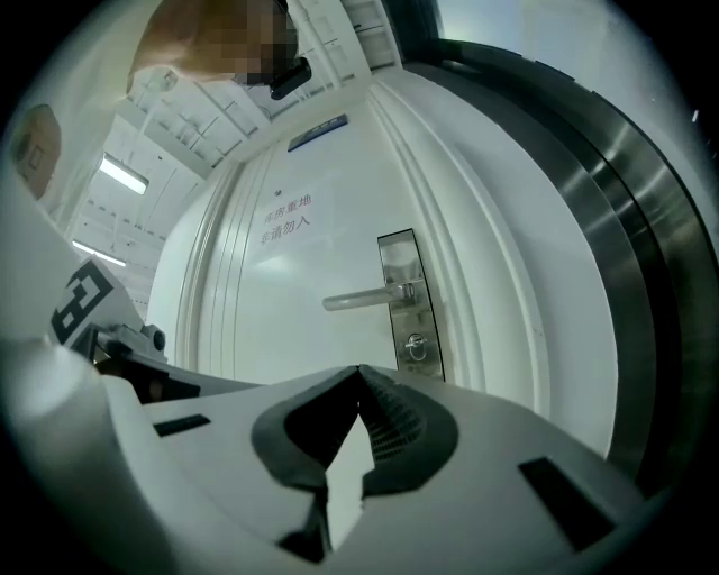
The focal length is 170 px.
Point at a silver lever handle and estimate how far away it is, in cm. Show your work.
Location: (363, 298)
Endpoints: (322, 304), (413, 290)
Apparent span = √((413 − 322)² + (304 − 290)²) = 92 px
True span ≈ 12.9 cm
Distance from the camera = focal length × true span / apparent span = 170 × 12.9 / 92 = 23.8 cm
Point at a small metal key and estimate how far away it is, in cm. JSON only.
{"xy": [415, 346], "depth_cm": 23.6}
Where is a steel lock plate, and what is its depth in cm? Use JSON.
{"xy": [401, 259], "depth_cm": 28.4}
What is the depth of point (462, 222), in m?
0.222
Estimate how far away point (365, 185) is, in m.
0.372
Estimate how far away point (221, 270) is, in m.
0.518
